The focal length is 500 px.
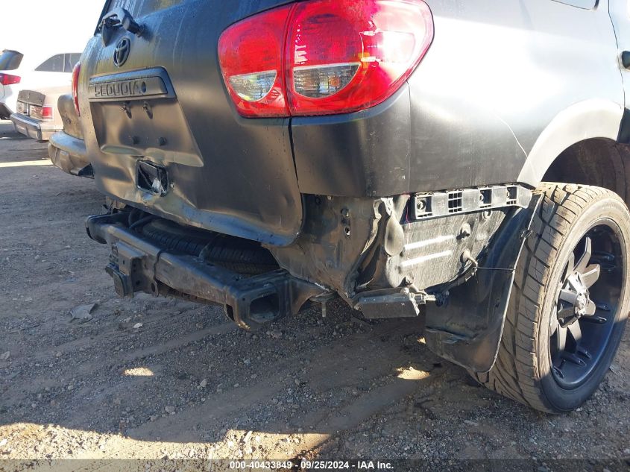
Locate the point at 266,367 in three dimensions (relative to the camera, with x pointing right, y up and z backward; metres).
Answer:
(-0.29, -0.77, -2.95)

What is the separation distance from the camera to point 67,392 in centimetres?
272

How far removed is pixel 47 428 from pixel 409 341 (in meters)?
2.08

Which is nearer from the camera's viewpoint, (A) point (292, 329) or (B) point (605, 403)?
(B) point (605, 403)

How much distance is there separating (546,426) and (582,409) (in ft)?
0.98

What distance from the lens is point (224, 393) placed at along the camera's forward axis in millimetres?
2715

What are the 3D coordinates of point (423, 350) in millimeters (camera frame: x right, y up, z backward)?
(672, -710, -3121)

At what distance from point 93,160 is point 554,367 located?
2806mm

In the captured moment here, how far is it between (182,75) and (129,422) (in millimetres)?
1678

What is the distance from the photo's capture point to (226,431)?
2414 millimetres

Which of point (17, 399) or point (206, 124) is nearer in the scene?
point (206, 124)

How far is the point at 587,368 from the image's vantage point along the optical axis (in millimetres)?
2662

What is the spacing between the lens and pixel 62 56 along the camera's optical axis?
1120 cm

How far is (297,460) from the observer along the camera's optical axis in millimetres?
2223

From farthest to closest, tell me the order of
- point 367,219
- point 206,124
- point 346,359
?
point 346,359
point 206,124
point 367,219

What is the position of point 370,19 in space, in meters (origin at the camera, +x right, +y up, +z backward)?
(0.17, 0.64, -1.48)

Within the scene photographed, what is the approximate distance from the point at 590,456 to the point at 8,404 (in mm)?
2868

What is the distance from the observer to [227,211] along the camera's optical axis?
6.79ft

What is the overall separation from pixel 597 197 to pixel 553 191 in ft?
0.88

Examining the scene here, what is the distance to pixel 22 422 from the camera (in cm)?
249

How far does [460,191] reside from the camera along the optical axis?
5.84 ft

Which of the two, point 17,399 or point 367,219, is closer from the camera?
point 367,219

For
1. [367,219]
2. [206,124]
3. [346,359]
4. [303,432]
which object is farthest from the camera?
[346,359]
